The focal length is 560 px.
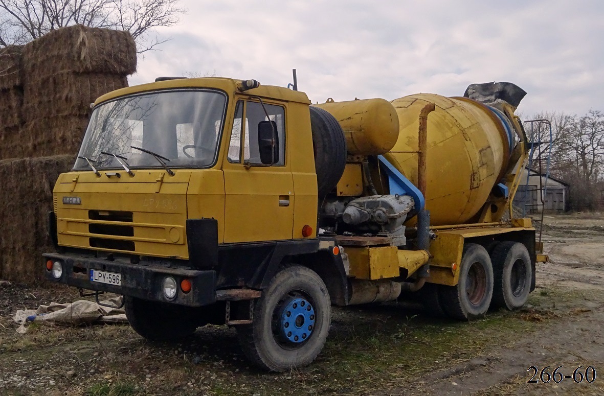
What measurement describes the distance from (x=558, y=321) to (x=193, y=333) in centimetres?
496

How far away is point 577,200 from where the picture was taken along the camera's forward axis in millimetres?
38344

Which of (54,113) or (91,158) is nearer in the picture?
(91,158)

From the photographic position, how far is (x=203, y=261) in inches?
174

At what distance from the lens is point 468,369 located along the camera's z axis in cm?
548

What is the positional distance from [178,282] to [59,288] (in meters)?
5.21

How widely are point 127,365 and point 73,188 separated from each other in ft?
5.71

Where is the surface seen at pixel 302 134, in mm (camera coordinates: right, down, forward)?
(5, -623, 5504)

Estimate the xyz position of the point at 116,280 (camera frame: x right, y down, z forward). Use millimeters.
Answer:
(-1604, 716, 4836)

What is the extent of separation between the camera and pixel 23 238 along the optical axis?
9000 millimetres

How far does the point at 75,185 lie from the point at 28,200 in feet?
14.4

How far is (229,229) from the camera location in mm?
4727

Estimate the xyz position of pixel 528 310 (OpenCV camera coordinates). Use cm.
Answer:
(351, 175, 866)

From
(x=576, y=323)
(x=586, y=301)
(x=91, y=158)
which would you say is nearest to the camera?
(x=91, y=158)

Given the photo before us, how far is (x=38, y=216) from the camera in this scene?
901 cm

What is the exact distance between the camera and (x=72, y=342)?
6.23 metres

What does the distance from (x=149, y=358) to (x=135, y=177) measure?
1907mm

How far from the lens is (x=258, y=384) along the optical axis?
4930 millimetres

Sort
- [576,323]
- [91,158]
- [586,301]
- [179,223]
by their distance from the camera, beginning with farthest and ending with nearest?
[586,301] > [576,323] > [91,158] > [179,223]

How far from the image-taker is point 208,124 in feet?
15.8

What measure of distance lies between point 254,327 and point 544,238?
1959 cm

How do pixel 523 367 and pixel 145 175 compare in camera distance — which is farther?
pixel 523 367

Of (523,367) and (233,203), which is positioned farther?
(523,367)
